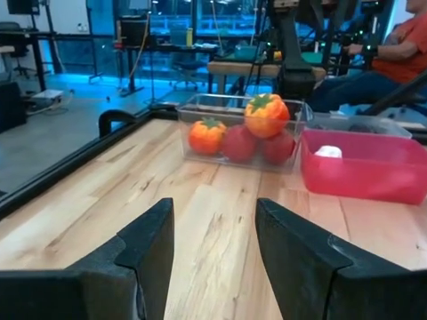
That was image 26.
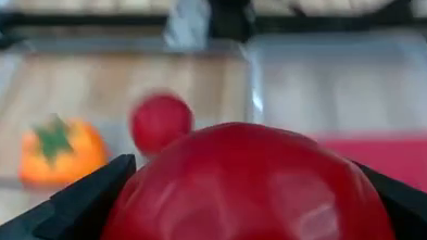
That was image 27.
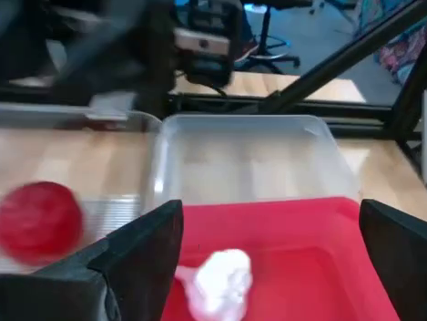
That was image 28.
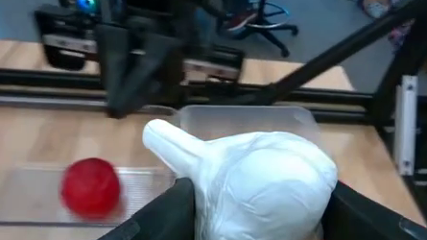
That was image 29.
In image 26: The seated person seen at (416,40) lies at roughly 7 feet from the camera.
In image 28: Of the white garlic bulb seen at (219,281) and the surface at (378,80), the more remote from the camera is the surface at (378,80).
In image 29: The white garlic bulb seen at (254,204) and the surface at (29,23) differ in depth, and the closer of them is the white garlic bulb seen at (254,204).
